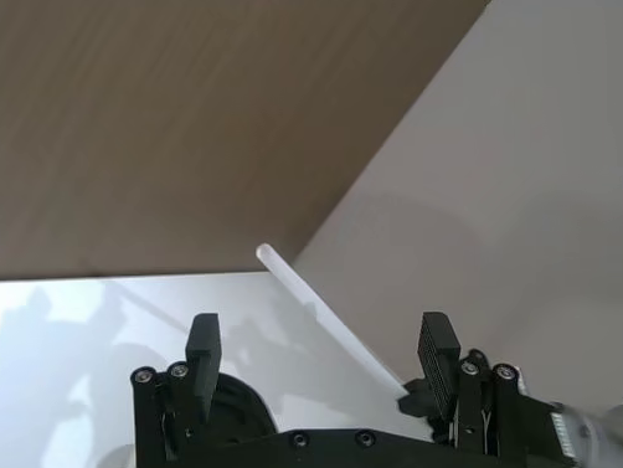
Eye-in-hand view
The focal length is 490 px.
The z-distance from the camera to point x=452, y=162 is 0.797 metres.
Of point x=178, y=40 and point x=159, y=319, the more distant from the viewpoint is point x=159, y=319.
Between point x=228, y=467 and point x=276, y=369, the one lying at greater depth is point x=276, y=369.
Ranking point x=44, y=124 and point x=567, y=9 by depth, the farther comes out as point x=567, y=9.
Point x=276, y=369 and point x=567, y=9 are 0.649 metres apart.
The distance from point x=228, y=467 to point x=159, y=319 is 0.425 metres.
